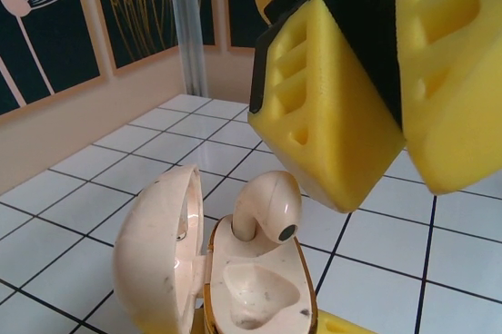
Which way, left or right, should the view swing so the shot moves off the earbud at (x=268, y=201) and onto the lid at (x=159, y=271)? left
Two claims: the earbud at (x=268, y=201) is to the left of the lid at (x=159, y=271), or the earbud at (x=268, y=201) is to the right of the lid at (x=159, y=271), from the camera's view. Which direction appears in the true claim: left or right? right
